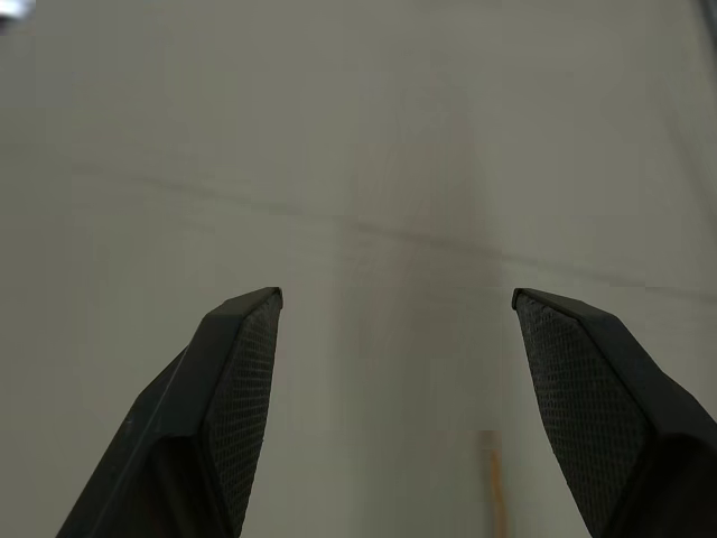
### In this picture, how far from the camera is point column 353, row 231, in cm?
Looks like 26.7 centimeters.

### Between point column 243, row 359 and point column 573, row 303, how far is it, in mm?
Approximately 62 millimeters.

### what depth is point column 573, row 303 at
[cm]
Depth: 8.4 centimeters.

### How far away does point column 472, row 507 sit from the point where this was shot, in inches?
Maybe 7.3 inches.

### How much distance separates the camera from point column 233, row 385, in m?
It's 0.068 meters away.

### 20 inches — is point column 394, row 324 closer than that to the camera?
Yes

